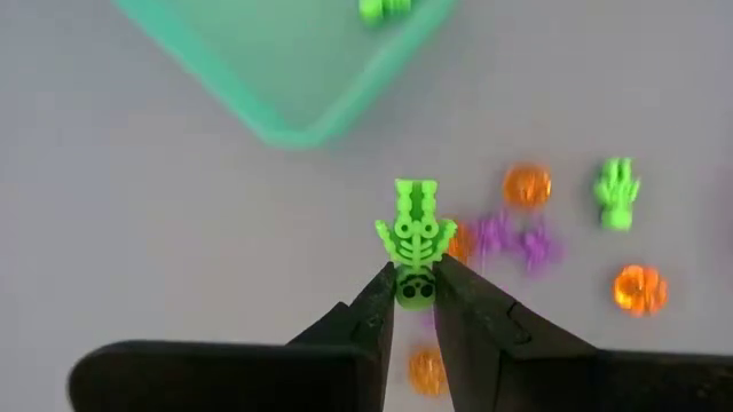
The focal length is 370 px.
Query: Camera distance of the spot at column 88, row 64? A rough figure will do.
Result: approx. 21 cm
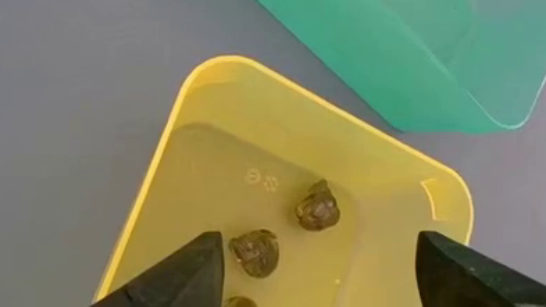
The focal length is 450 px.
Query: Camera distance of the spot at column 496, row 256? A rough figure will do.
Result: approx. 27 cm
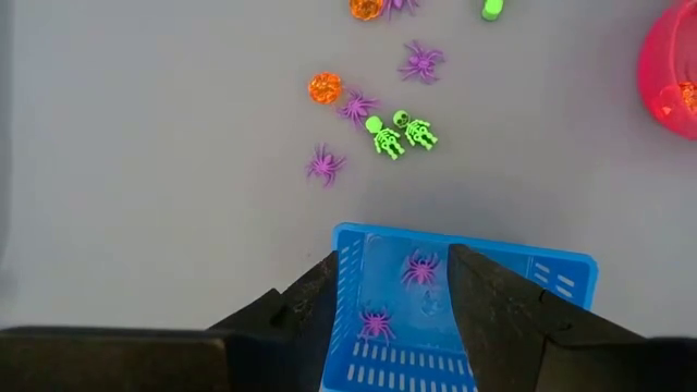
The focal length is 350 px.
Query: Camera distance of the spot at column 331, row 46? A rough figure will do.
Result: approx. 26 cm
